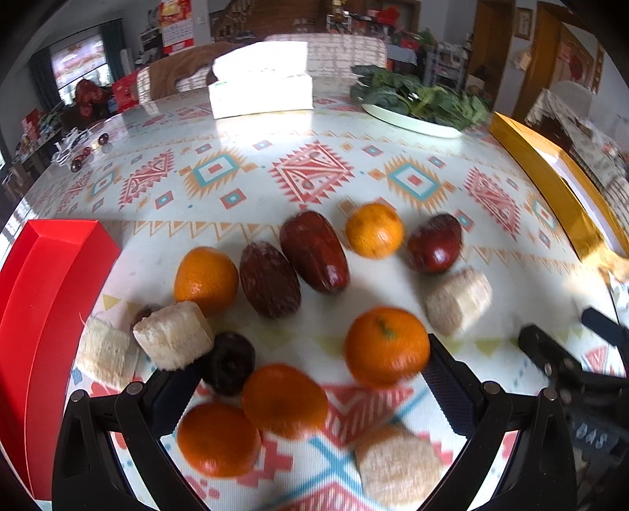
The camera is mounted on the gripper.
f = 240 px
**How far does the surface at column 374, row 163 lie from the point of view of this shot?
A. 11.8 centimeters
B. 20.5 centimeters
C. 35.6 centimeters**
B

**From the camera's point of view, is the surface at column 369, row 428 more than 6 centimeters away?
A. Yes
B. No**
A

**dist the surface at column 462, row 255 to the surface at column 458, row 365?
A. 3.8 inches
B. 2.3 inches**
A

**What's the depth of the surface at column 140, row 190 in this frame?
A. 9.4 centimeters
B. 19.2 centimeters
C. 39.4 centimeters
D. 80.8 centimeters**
B

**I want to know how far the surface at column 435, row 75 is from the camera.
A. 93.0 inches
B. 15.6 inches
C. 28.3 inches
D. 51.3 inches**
A

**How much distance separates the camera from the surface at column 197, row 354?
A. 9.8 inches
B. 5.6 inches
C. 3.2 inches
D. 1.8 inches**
C

